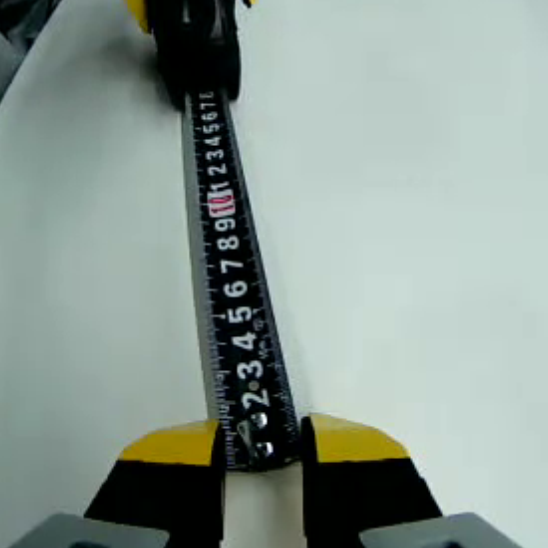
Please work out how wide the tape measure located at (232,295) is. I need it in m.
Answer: ~0.025 m
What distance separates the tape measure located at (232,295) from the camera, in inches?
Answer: ~5.7 in
